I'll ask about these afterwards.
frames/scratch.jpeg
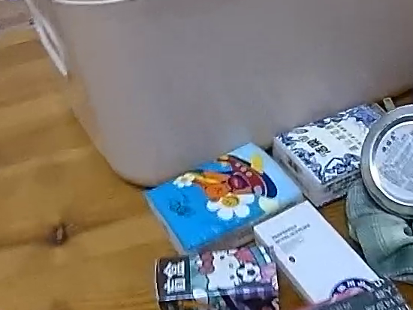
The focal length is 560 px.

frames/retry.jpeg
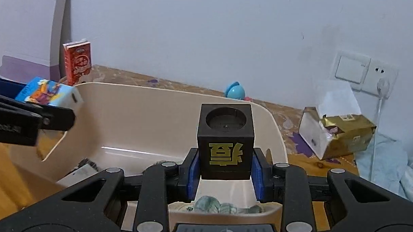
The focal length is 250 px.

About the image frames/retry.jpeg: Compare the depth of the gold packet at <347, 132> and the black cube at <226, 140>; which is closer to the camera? black cube
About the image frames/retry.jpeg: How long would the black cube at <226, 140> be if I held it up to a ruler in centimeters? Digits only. 4.3
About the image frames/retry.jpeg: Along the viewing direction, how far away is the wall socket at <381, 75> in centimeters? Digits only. 54.6
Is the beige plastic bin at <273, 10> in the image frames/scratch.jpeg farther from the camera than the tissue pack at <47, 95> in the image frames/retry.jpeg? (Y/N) Y
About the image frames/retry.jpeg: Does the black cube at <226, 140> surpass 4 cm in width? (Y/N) N
